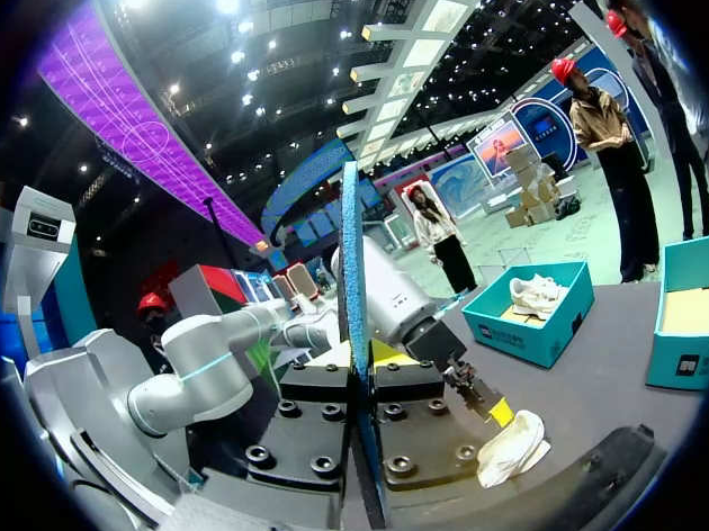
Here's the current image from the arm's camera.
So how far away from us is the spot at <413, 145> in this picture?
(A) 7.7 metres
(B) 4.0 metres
A
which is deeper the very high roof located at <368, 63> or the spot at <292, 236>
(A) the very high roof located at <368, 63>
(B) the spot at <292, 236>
B
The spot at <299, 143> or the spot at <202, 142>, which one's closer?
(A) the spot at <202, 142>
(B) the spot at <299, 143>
A
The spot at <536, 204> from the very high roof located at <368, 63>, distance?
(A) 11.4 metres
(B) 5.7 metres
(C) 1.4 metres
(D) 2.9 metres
B
